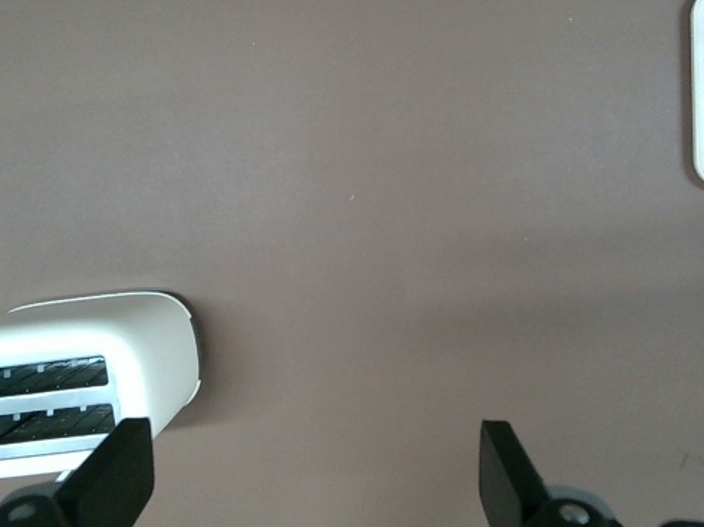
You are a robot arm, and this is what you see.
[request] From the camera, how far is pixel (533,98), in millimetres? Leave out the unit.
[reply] 597
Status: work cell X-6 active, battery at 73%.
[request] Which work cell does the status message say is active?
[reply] X-6
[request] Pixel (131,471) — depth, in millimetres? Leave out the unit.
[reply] 139
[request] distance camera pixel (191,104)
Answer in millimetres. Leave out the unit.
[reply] 598
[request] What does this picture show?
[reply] A white toaster sits at the left on a plain greyish-brown surface, with two gripper fingers at the bottom and part of a white object at the right edge.
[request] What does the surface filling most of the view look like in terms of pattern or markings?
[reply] It is mostly plain and smooth, with a few tiny pale specks.
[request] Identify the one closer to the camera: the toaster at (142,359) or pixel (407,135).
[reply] toaster at (142,359)
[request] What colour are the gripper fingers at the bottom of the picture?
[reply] Black
